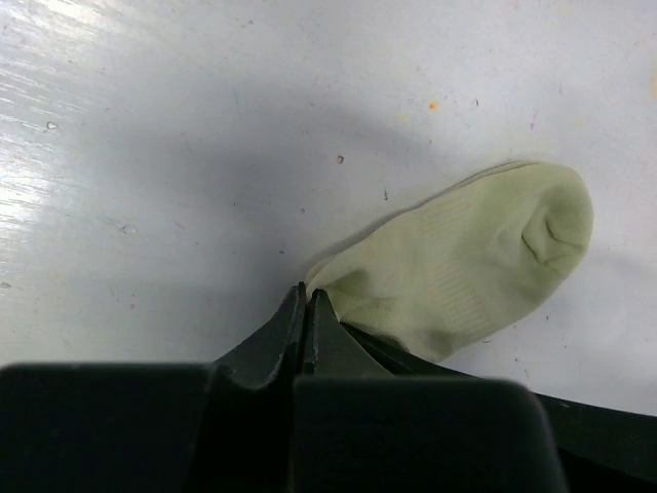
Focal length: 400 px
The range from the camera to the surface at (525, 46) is 0.163 m.
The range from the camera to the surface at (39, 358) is 0.127 m.
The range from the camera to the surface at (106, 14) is 0.104 m.
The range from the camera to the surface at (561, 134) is 0.190 m.
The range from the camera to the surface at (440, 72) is 0.151 m.
